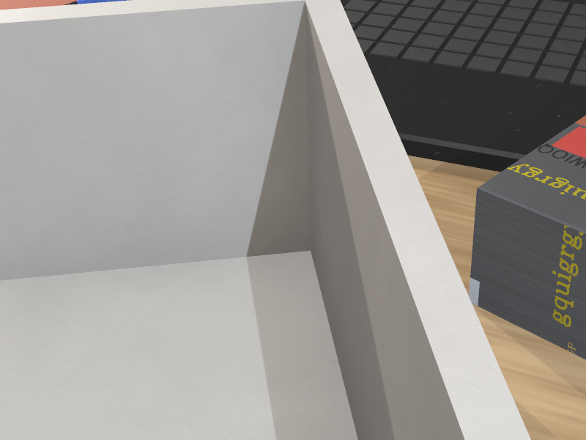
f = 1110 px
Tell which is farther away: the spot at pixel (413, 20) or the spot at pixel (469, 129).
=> the spot at pixel (413, 20)
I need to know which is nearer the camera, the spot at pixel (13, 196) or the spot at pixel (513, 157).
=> the spot at pixel (13, 196)
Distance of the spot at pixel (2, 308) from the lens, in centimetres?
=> 46.2 centimeters
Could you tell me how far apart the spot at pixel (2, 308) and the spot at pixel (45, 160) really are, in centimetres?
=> 6.5 centimeters
